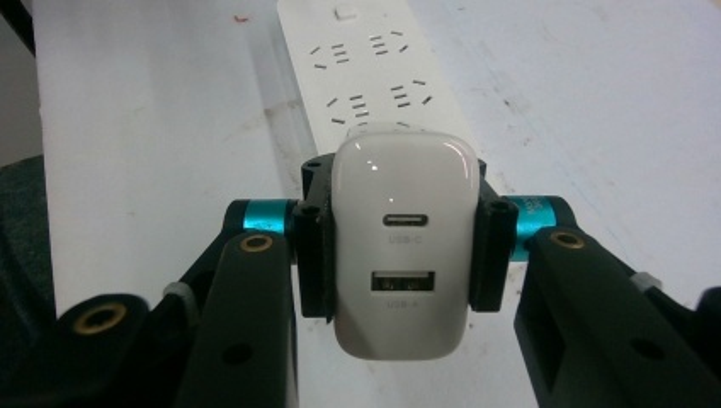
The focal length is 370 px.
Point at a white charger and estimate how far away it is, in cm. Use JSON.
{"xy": [407, 174], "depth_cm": 9.0}
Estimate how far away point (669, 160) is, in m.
0.23
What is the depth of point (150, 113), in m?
0.25
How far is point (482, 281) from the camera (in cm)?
9.2
